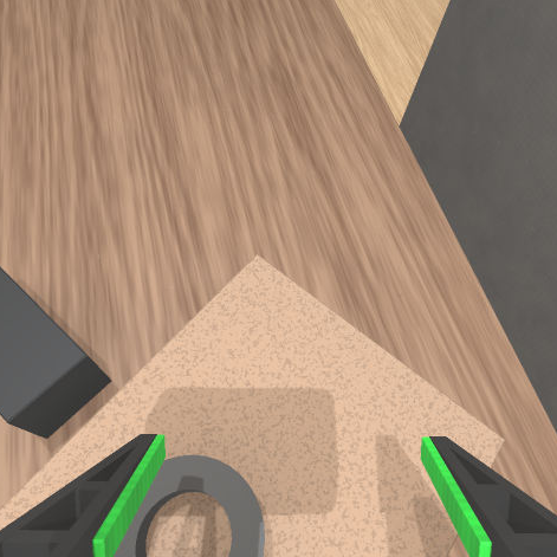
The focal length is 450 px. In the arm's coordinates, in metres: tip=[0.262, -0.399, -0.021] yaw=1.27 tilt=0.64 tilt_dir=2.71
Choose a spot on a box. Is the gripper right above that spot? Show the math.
Box: pixel (280, 431)
Where the gripper would land, going straight down: (277, 467)
Gap right in the image: about 0.001 m
Gap up in the image: about 0.014 m
Image right, in the arm's axes = (cos(yaw), sin(yaw)) = (cos(1.27), sin(1.27)) = (0.296, 0.955)
Image up, in the arm's axes = (-sin(yaw), cos(yaw)) = (-0.955, 0.296)
Move = gap right * image right + gap up * image up = 0.001 * (0.296, 0.955) + 0.014 * (-0.955, 0.296) = (-0.013, 0.005) m
Target = tip + move = (0.262, -0.399) + (-0.013, 0.005) = (0.249, -0.394) m
Distance to move = sqrt((-0.013)^2 + 0.005^2) = 0.014 m
Lined up (within 0.02 m)? 0.014 < 0.02, so yes
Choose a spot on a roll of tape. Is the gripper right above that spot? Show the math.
Roll of tape: pixel (207, 481)
Where the gripper would land, going straight down: (277, 467)
Gap right in the image: about -0.026 m
Gap up in the image: about -0.007 m
Image right, in the arm's axes = (cos(yaw), sin(yaw)) = (cos(1.27), sin(1.27)) = (0.296, 0.955)
Image up, in the arm's axes = (-sin(yaw), cos(yaw)) = (-0.955, 0.296)
Move = gap right * image right + gap up * image up = -0.026 * (0.296, 0.955) + (-0.007) * (-0.955, 0.296) = (-0.001, -0.027) m
Target = tip + move = (0.262, -0.399) + (-0.001, -0.027) = (0.261, -0.426) m
Distance to move = sqrt((-0.001)^2 + (-0.027)^2) = 0.027 m
Lined up (within 0.02 m)? 0.027 >= 0.02, so no
